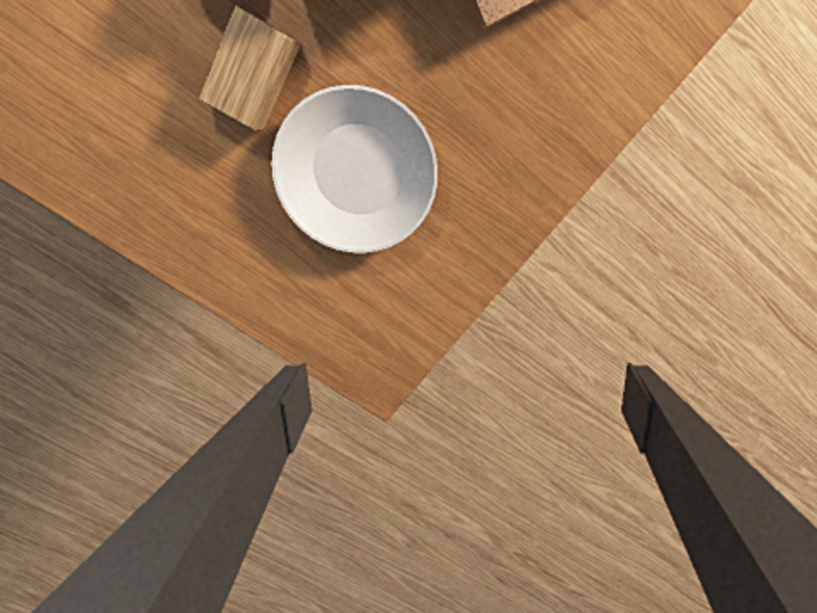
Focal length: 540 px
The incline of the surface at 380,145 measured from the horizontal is 1°.
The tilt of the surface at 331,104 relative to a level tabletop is 36°.
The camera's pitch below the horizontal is 69°.
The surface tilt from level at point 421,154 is 36°.
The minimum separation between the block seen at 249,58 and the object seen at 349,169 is 17 mm.
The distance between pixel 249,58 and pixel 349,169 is 122 mm.
